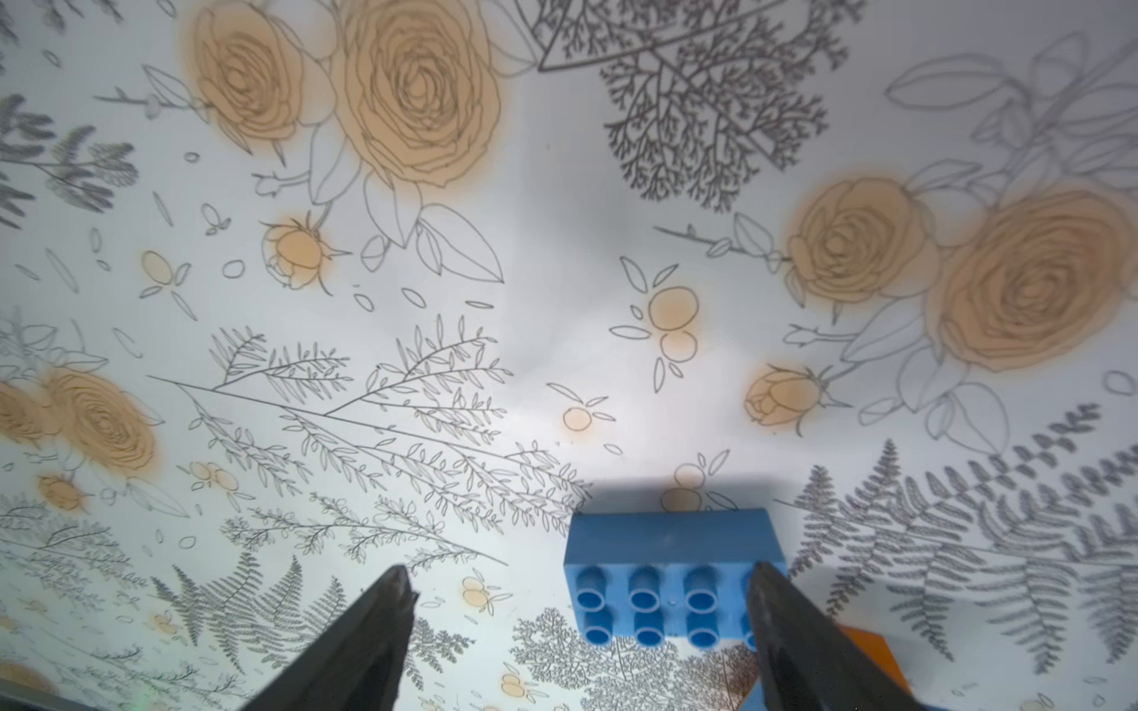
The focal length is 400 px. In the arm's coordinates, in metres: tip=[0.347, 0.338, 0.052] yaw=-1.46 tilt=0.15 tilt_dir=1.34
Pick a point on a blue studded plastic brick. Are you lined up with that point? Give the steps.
Blue studded plastic brick: at (658, 571)
Spot straight below the gripper: (592, 478)
Gap right in the picture ≈ 0.022 m
Gap up in the picture ≈ -0.013 m
Picture right, in the arm's axes = (cos(yaw), sin(yaw)) = (cos(-1.46), sin(-1.46)) = (0.111, -0.994)
Picture up, in the arm's axes = (-sin(yaw), cos(yaw)) = (0.994, 0.111)
Move = gap right × picture right + gap up × picture up = 0.022 × (0.111, -0.994) + (-0.013) × (0.994, 0.111) = (-0.010, -0.023) m
Goal = tip + move = (0.347, 0.338) + (-0.010, -0.023) = (0.337, 0.315) m
Distance to move = √((-0.010)² + (-0.023)²) = 0.025 m
Lined up (within 0.02 m)? 0.025 ≥ 0.02, so no
